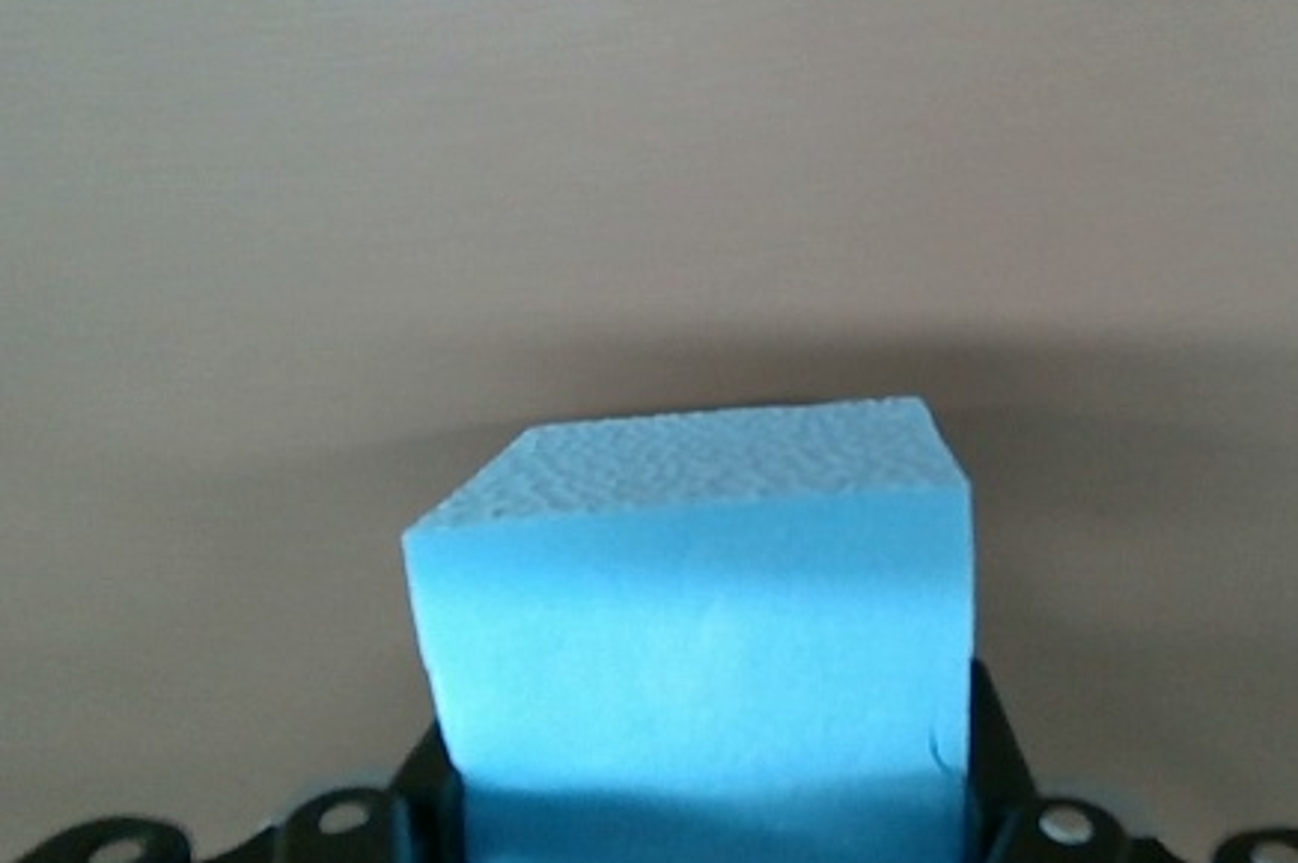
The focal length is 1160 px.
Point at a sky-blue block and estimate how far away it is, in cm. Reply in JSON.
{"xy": [695, 623], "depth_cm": 12.0}
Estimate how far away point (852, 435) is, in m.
0.152
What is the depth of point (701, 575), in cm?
12.0
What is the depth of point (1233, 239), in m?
0.203
